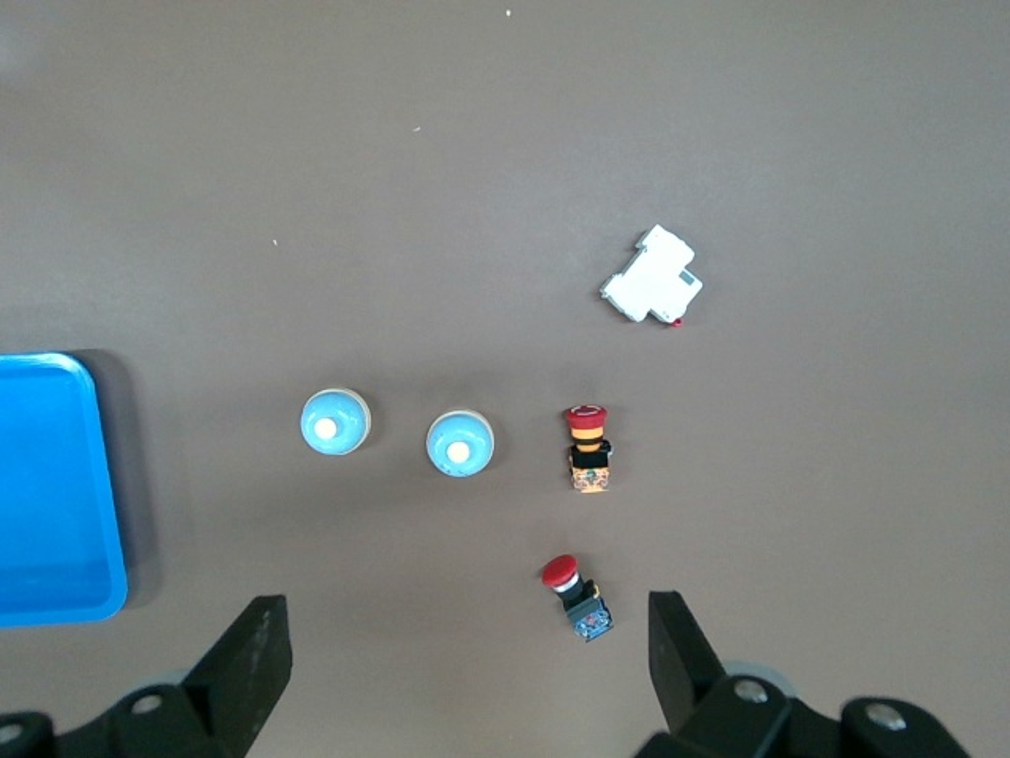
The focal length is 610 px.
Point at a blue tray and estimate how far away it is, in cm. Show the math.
Position in the image: (60, 551)
Opposite edges: (63, 356), (63, 622)
Size in the image = 622 - 356 = 266 px
Actual size ≈ 26.1 cm
Depth = focal length · actual size / size in the image = 610 · 26.1 / 266 = 59.9 cm
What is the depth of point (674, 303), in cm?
53.6
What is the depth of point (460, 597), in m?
0.61
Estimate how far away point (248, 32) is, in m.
0.54
